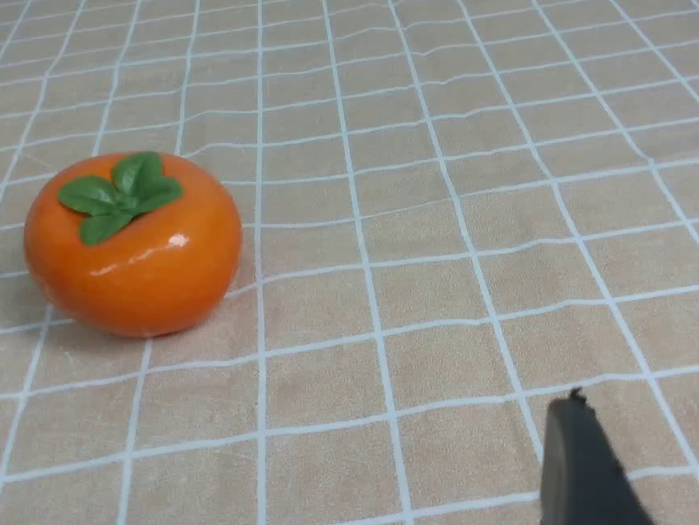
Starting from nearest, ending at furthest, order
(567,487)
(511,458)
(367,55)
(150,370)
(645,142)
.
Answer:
(567,487), (511,458), (150,370), (645,142), (367,55)

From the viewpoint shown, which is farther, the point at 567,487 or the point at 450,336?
the point at 450,336

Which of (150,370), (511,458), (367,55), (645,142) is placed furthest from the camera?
(367,55)

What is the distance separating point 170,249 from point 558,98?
243 mm

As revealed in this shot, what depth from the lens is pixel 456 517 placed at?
23.4 centimetres

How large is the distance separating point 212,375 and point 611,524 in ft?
0.75

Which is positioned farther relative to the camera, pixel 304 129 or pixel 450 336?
pixel 304 129

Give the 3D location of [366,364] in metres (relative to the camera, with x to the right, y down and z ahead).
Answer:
(0.007, 0.040, 0.286)

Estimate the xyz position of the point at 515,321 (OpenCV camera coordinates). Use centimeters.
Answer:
(6.6, 2.4, 29.2)

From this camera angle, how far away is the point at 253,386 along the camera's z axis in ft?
0.93

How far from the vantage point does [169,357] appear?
30.1 centimetres

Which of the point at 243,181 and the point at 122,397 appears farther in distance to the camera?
the point at 243,181

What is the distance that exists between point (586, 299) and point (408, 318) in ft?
0.24

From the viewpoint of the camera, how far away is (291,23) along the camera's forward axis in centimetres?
53.3

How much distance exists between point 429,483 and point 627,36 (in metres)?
0.33

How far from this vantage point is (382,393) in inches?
10.78

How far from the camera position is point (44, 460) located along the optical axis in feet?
0.89

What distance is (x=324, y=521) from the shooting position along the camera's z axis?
0.784 feet

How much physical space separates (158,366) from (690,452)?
0.20 meters

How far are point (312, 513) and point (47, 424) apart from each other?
0.11 m

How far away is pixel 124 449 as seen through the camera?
27.0cm

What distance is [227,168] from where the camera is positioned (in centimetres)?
40.2

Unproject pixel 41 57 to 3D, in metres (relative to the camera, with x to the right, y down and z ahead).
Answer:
(-0.223, -0.149, 0.544)
